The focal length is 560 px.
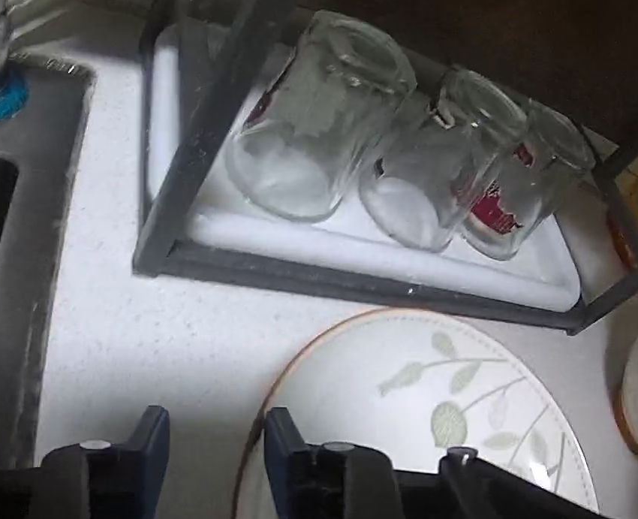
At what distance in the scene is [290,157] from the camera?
0.261 meters

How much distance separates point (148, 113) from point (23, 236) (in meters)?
0.089

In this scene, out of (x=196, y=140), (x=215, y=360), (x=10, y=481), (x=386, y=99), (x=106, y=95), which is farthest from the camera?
(x=106, y=95)

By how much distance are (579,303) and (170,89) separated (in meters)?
0.281

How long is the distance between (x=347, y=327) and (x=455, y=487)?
120mm

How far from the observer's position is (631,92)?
29.2 cm

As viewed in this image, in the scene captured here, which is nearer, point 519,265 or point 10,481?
point 10,481

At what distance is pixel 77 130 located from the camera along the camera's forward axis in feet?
0.792

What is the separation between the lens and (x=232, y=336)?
221 millimetres

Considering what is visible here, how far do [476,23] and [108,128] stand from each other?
7.26 inches

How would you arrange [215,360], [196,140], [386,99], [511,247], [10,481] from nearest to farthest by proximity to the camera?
[10,481] < [196,140] < [215,360] < [386,99] < [511,247]

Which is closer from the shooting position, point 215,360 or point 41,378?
point 41,378

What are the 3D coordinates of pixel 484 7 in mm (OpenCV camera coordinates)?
(83, -119, 244)

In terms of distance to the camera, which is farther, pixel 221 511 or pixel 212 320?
pixel 212 320

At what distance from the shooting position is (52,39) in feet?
0.869

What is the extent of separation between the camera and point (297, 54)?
225mm

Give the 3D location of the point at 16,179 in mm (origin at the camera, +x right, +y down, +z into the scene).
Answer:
(-127, -36, 214)

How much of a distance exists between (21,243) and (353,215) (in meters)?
0.162

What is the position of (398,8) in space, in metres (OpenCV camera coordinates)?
(0.039, -0.113, 0.238)

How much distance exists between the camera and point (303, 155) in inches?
10.28

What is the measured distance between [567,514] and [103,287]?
17.9 cm

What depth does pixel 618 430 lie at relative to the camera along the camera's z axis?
327mm

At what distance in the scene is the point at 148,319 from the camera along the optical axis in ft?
0.677
